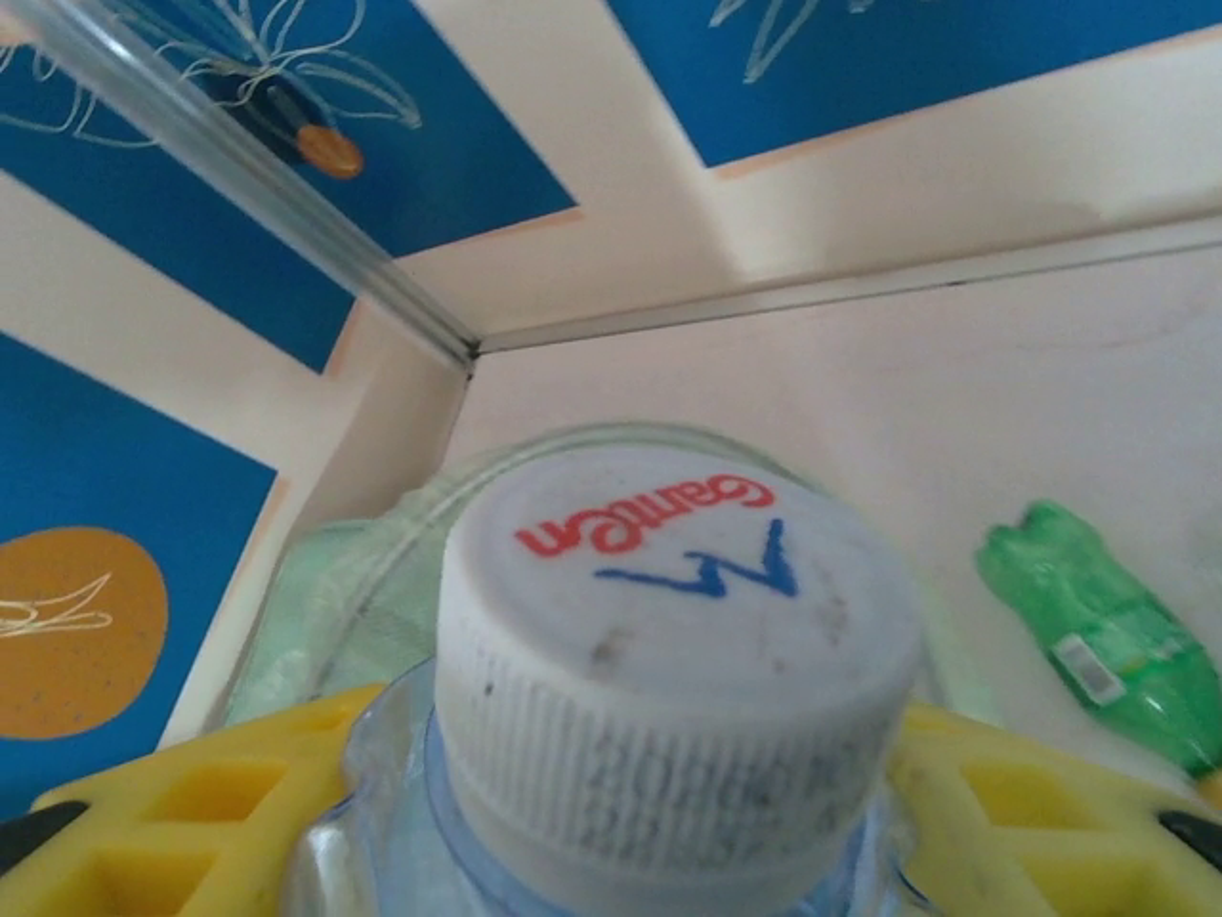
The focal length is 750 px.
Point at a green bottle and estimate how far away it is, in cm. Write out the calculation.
Location: (1131, 663)
Edge pixels: (1075, 695), (1166, 610)
Apparent size = √((1166 − 1075)² + (695 − 610)²) = 125 px
Physical size ≈ 6.0 cm
Depth = focal length × physical size ÷ apparent size = 750 × 6.0 ÷ 125 = 36.0 cm
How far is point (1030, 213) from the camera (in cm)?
54.0
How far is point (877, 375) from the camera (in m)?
0.565
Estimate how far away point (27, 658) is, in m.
0.552
